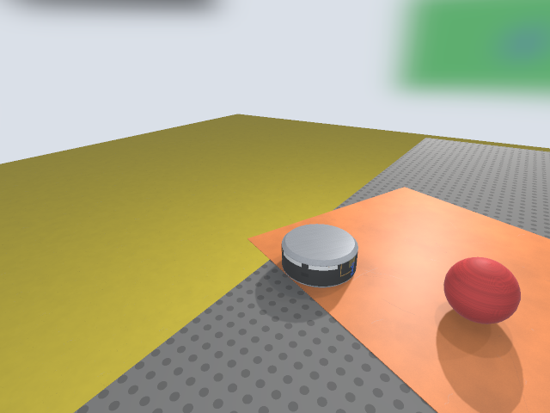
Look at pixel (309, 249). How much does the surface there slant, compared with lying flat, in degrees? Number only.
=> 0
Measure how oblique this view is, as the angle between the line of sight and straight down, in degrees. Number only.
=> 65
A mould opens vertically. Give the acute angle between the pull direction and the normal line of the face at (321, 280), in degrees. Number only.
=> 90
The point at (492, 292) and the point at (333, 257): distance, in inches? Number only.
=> 5.3
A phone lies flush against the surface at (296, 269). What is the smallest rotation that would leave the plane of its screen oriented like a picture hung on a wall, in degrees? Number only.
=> 0
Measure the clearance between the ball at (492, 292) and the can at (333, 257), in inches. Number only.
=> 3.3
